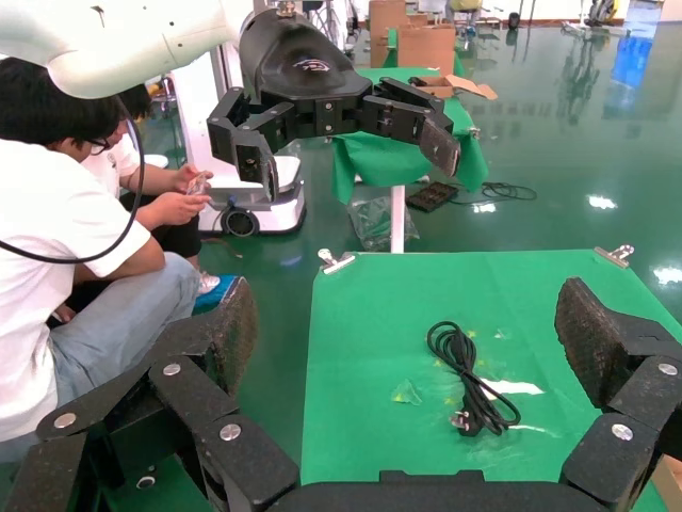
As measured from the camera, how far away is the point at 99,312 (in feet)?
3.37

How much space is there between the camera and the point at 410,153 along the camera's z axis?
174.5 cm

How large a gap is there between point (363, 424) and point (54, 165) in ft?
2.31

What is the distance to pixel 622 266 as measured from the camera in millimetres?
829

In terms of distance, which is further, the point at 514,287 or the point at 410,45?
the point at 410,45

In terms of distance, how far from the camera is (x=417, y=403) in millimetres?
606

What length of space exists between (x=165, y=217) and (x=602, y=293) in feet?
3.74

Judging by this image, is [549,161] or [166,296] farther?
[549,161]

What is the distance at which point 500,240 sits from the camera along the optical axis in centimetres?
223.1

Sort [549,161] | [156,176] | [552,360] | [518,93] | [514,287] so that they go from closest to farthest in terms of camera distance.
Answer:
1. [552,360]
2. [514,287]
3. [156,176]
4. [549,161]
5. [518,93]

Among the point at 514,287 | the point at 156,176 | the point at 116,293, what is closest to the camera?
the point at 514,287

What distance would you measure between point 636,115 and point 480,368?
3749 mm

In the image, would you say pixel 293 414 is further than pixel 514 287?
Yes

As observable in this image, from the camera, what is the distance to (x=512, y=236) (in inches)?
88.93

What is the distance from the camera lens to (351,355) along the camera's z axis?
2.254 ft

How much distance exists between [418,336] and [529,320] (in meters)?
0.18

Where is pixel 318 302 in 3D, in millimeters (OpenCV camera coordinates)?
(-37, 78, 791)

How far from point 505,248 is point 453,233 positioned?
269 millimetres

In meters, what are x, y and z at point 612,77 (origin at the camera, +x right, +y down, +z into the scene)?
(2.546, -1.677, 4.175)

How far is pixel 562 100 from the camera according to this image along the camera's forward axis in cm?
378.5

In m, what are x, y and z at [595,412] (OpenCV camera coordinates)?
(0.330, 0.203, 0.576)

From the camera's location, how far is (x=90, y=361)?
980 millimetres

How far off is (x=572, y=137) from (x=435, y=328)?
10.098ft
